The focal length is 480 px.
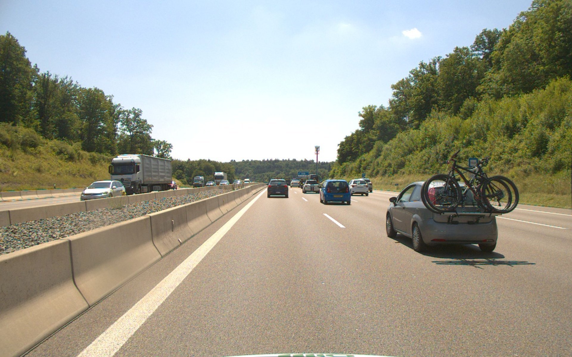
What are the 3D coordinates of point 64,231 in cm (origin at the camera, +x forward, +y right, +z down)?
(832, -392, 92)

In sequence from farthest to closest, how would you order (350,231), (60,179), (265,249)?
(60,179) > (350,231) > (265,249)

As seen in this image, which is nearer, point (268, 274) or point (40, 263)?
point (40, 263)

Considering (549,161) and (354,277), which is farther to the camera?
(549,161)

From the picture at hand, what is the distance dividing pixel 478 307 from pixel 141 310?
13.0ft

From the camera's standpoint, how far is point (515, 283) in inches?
278

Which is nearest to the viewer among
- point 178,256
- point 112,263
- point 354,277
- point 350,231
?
point 112,263

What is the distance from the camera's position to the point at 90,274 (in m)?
5.97

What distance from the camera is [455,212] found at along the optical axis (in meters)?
8.35

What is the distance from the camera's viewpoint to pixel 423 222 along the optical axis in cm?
1022

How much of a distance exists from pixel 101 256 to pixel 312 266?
3.56m

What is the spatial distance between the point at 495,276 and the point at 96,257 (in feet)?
19.6

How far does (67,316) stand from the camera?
498cm

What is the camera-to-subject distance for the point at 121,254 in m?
7.18

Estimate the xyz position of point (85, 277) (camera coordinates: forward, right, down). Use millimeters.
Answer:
(5779, -2471, 1170)

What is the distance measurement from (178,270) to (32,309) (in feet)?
11.3

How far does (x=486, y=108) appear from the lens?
61574 mm

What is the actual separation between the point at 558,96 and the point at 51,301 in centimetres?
4849

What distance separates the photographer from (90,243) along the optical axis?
238 inches

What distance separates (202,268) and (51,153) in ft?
263

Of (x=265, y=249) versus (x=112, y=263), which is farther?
(x=265, y=249)

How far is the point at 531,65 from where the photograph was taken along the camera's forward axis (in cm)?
7631

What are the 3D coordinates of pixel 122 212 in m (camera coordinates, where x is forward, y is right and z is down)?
(12.26, -4.28, 0.89)
